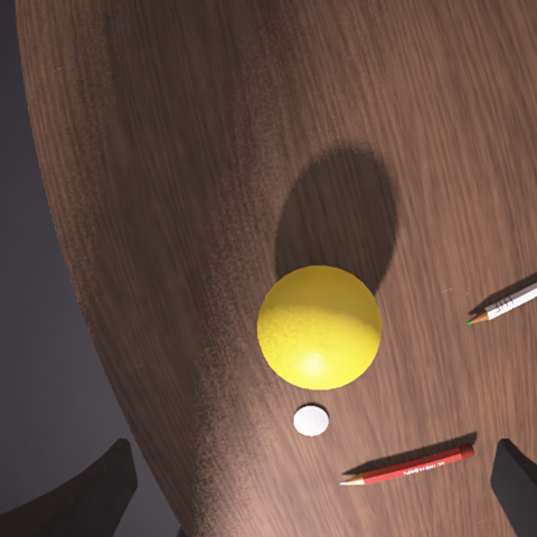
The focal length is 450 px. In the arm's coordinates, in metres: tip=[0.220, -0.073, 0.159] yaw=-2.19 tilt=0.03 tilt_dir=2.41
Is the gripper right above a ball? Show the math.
Ball: at (319, 327)
Going straight down, the gripper lands at: (314, 338)
Gap right in the picture ≈ 0.002 m
Gap up in the picture ≈ 0.005 m
Picture right, in the arm's axes = (cos(yaw), sin(yaw)) = (cos(-2.19), sin(-2.19)) = (-0.580, -0.814)
Picture up, in the arm's axes = (-sin(yaw), cos(yaw)) = (0.814, -0.580)
Move = gap right × picture right + gap up × picture up = 0.002 × (-0.580, -0.814) + 0.005 × (0.814, -0.580) = (0.003, -0.005) m
Target = tip + move = (0.220, -0.073) + (0.003, -0.005) = (0.223, -0.078) m
Distance to move = √(0.003² + (-0.005)²) = 0.006 m
Lined up (within 0.02 m)? 0.006 < 0.02, so yes
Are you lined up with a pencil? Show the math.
Pencil: at (412, 465)
Going straight down, the gripper lands at: (314, 338)
Gap right in the picture ≈ 0.068 m
Gap up in the picture ≈ -0.118 m
Picture right, in the arm's axes = (cos(yaw), sin(yaw)) = (cos(-2.19), sin(-2.19)) = (-0.580, -0.814)
Picture up, in the arm's axes = (-sin(yaw), cos(yaw)) = (0.814, -0.580)
Move = gap right × picture right + gap up × picture up = 0.068 × (-0.580, -0.814) + (-0.118) × (0.814, -0.580) = (-0.135, 0.013) m
Target = tip + move = (0.220, -0.073) + (-0.135, 0.013) = (0.085, -0.060) m
Distance to move = √((-0.135)² + 0.013²) = 0.136 m
Lined up (within 0.02 m)? 0.136 ≥ 0.02, so no
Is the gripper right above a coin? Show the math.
Coin: at (311, 420)
Going straight down, the gripper lands at: (314, 338)
Gap right in the picture ≈ -0.002 m
Gap up in the picture ≈ -0.082 m
Picture right, in the arm's axes = (cos(yaw), sin(yaw)) = (cos(-2.19), sin(-2.19)) = (-0.580, -0.814)
Picture up, in the arm's axes = (-sin(yaw), cos(yaw)) = (0.814, -0.580)
Move = gap right × picture right + gap up × picture up = -0.002 × (-0.580, -0.814) + (-0.082) × (0.814, -0.580) = (-0.066, 0.049) m
Target = tip + move = (0.220, -0.073) + (-0.066, 0.049) = (0.154, -0.024) m
Distance to move = √((-0.066)² + 0.049²) = 0.082 m
Lined up (within 0.02 m)? 0.082 ≥ 0.02, so no
